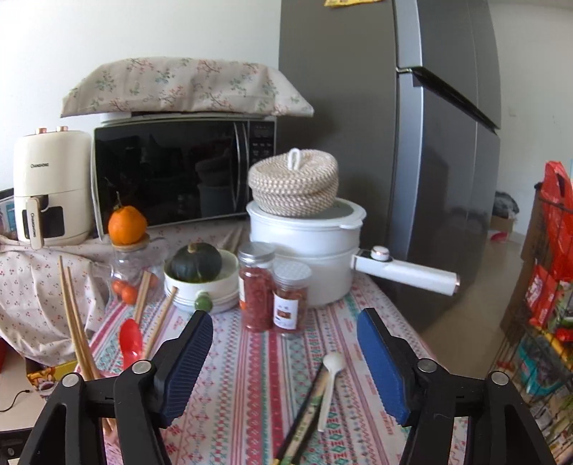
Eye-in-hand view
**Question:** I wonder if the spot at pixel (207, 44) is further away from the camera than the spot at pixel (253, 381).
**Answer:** yes

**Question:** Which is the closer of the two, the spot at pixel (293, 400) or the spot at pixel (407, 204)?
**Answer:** the spot at pixel (293, 400)

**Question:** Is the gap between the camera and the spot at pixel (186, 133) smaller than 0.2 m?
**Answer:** no

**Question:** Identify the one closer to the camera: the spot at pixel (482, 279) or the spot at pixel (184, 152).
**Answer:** the spot at pixel (184, 152)

